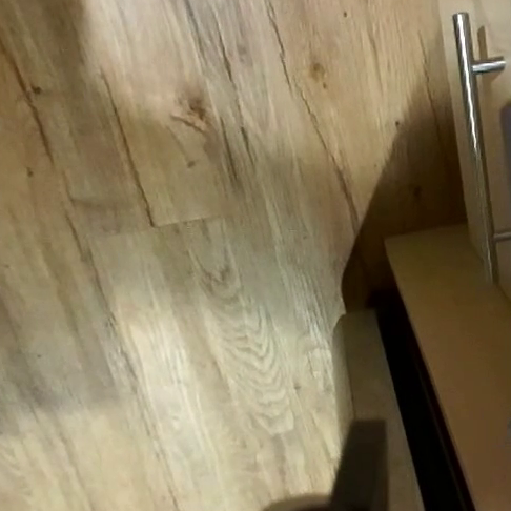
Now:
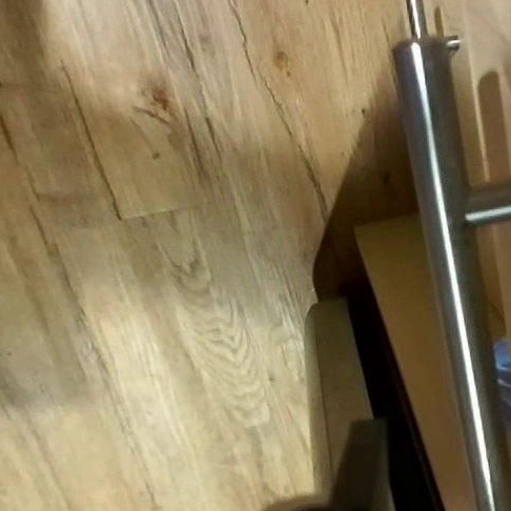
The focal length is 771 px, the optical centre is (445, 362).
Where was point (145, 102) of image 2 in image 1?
[182, 111]
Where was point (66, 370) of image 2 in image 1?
[95, 374]
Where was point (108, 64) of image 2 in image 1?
[147, 73]
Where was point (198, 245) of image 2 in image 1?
[228, 253]
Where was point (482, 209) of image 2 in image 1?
out of view
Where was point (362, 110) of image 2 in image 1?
[396, 123]
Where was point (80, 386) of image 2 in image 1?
[108, 390]
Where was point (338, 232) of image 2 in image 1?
[367, 244]
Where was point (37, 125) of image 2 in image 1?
[75, 132]
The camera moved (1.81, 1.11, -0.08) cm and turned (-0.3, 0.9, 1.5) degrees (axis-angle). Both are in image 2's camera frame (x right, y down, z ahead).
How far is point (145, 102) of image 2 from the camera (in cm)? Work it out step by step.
Same point in image 1: (182, 111)
Lens distortion: small
Without the rotation = (182, 111) rotated by (0.3, -0.9, -1.5) degrees = (161, 112)
Parallax in x = 161 - 145 = 16 px
Pixels from centre = 161 - 445 = -284 px
Depth = (focal length * move right - pixels from centre * move ahead) / parallax = (771 * 1.81 - (-284) * (-0.08)) / 16 = (1395.51 - 22.72) / 16 = 1372.79 / 16 = 85.8 cm
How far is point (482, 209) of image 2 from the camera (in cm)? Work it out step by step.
Same point in image 1: out of view, so can't triangulate
Depth ≈ 17.0 cm
